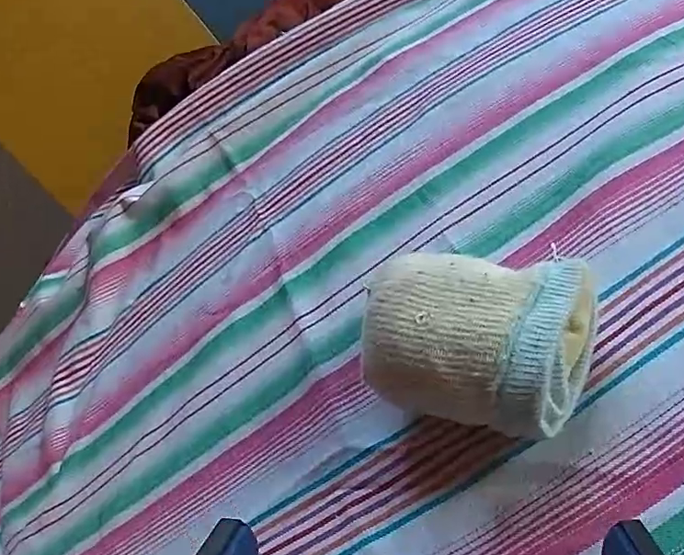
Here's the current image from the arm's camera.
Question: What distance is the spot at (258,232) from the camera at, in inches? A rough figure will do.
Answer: 12 in

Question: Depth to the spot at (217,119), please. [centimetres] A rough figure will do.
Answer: 38 cm

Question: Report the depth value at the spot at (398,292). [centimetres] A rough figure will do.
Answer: 17 cm

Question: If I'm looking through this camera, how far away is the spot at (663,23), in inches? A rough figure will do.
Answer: 9 in

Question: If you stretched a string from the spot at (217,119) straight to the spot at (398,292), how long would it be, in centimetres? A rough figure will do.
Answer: 26 cm

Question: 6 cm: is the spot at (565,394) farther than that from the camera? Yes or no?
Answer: yes

